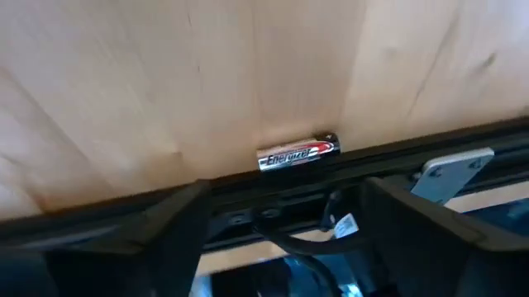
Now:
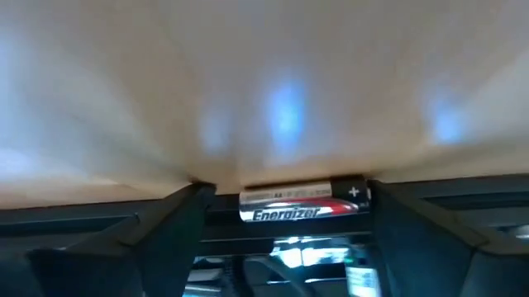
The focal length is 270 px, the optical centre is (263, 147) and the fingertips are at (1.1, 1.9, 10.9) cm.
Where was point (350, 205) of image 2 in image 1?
[329, 143]
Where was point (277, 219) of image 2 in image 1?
[283, 163]
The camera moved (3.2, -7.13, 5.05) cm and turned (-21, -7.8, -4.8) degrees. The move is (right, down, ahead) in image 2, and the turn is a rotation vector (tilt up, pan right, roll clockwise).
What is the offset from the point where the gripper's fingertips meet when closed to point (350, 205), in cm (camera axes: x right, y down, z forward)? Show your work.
Match in image 1: (329, 143)
Lens distortion: small
Corrected for the turn = (329, 143) rotated by (21, 7.8, 4.8) degrees = (381, 44)
Disparity in y = 44 - 205 = -161 px
Pixels from centre = 44 - 147 = -103 px
Depth = (focal length × move down - pixels from centre × move ahead) / disparity = (270 × (-7.13) - (-103) × 5.05) / (-161) = (-1925.1 - (-520.15)) / (-161) = -1404.95 / (-161) = 8.7 cm
Right of the camera = (x - centre x) × depth / focal length = (350 - 263) × 8.7 / 270 = 2.8 cm
Down from the camera = (y - centre y) × depth / focal length = (205 - 147) × 8.7 / 270 = 1.9 cm
Offset = (right, down, depth) - fingertips = (2.8, 1.9, 8.7) - (1.1, 1.9, 10.9) = (1.7, 0.0, -2.2) cm
Is that point where the fingertips would close? yes
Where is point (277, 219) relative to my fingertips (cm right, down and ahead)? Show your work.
Match in image 1: (283, 163)
Lens distortion: small
Corrected for the turn = (283, 163) rotated by (21, 7.8, 4.8) degrees = (326, 64)
Disparity in y = 64 - 219 = -155 px
Pixels from centre = 64 - 147 = -83 px
Depth = (focal length × move down - pixels from centre × move ahead) / disparity = (270 × (-7.13) - (-83) × 5.05) / (-155) = (-1925.1 - (-419.15)) / (-155) = -1505.95 / (-155) = 9.7 cm
Right of the camera = (x - centre x) × depth / focal length = (277 - 263) × 9.7 / 270 = 0.5 cm
Down from the camera = (y - centre y) × depth / focal length = (219 - 147) × 9.7 / 270 = 2.6 cm
Offset = (right, down, depth) - fingertips = (0.5, 2.6, 9.7) - (1.1, 1.9, 10.9) = (-0.6, 0.7, -1.2) cm
Is that point where the fingertips would close? yes
